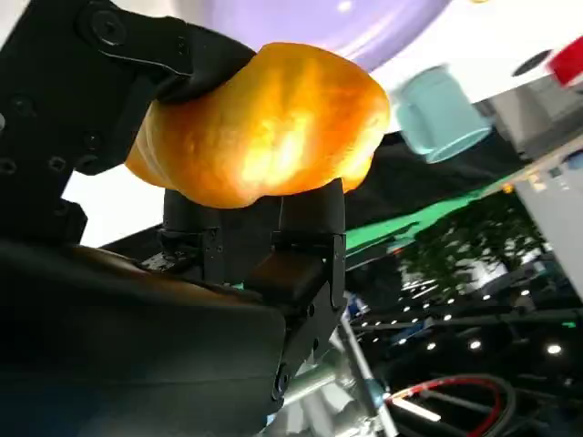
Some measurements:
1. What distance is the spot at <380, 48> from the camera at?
30.3 cm.
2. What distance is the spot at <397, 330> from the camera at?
459.8 cm.
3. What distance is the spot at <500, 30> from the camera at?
40.0 cm.
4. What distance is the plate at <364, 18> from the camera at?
27.6 cm.
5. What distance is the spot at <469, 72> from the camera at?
47.6 cm.
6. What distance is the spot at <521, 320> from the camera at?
393.0 cm.
